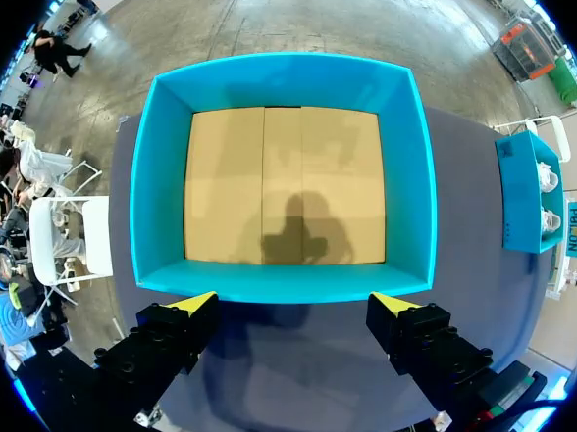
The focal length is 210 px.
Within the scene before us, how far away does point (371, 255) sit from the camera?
13.19 inches

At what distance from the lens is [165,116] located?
254 millimetres

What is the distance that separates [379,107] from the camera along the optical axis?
0.310 meters

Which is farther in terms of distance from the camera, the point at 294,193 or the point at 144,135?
the point at 294,193

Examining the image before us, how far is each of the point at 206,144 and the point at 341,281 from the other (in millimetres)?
317

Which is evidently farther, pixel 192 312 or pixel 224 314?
pixel 224 314

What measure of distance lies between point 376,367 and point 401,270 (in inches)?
10.37

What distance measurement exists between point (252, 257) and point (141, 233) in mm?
183

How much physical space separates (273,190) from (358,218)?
151 mm

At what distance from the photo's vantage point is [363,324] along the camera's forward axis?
338 millimetres

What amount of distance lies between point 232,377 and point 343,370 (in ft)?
0.801

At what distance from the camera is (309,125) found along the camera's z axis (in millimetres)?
338

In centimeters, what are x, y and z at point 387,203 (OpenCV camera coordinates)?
(17.0, -2.2, 32.9)

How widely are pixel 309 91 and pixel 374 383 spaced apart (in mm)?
618

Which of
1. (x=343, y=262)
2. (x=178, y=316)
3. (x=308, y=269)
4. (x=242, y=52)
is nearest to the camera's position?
(x=178, y=316)

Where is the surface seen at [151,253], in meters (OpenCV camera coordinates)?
(-0.192, 0.052, 0.243)

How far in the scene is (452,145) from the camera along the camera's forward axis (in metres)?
0.337

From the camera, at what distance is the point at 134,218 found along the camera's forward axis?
0.210 m

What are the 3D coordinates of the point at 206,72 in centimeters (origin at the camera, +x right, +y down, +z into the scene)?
(-11.9, -20.6, 22.7)

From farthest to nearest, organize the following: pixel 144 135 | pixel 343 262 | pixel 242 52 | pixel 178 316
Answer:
pixel 242 52 → pixel 343 262 → pixel 144 135 → pixel 178 316

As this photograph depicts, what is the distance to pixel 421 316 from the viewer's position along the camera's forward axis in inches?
2.47

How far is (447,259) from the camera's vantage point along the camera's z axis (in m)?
0.335

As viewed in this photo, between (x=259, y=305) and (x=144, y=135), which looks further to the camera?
(x=259, y=305)
